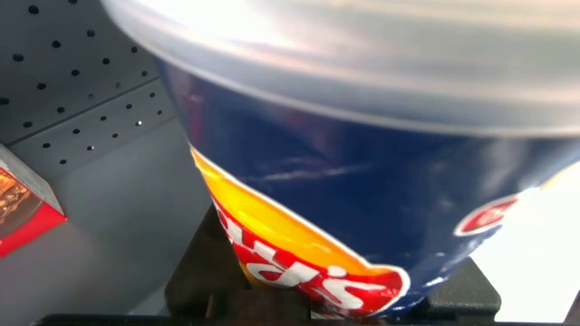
point (24, 111) depth (from camera) (m)	0.208
point (79, 27)–point (24, 111) distance (m)	0.072
lens-to-point (107, 248) distance (m)	0.224
Euclidean point (107, 248)–point (142, 70) (m)	0.148
measured depth of point (79, 27) (m)	0.200
point (130, 186) depth from viewpoint (m)	0.256
distance from point (130, 186) to point (84, 82) (m)	0.090
